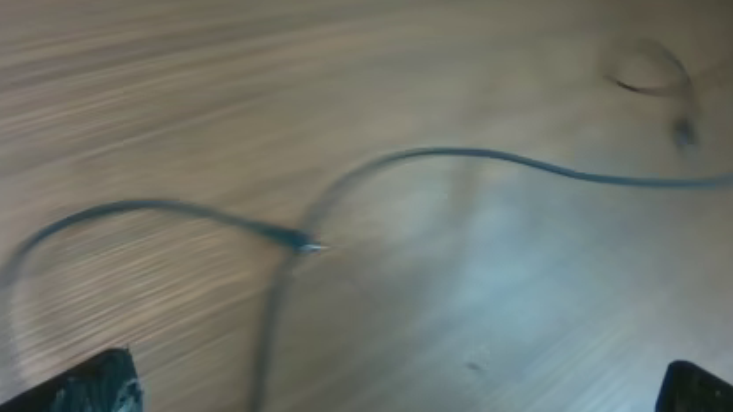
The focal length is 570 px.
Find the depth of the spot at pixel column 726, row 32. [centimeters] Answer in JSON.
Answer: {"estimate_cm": 65.4}
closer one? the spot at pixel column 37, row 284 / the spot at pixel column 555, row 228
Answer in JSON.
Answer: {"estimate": "spot at pixel column 37, row 284"}
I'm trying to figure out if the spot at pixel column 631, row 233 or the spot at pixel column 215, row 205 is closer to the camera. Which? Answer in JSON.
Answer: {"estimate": "spot at pixel column 215, row 205"}
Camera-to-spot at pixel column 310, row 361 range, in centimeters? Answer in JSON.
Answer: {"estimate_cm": 33.3}
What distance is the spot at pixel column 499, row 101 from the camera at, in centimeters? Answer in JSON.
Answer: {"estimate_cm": 45.5}
